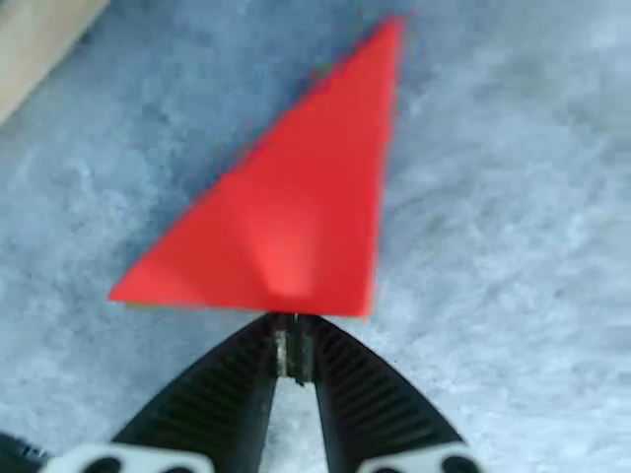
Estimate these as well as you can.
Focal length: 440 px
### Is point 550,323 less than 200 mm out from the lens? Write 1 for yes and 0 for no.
1

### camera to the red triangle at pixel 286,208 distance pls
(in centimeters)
About 10.1 cm

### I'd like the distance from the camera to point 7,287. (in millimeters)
About 128 mm

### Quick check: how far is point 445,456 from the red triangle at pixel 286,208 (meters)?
About 0.058 m

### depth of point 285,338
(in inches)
About 4.3 in

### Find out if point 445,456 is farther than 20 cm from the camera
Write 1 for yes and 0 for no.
0

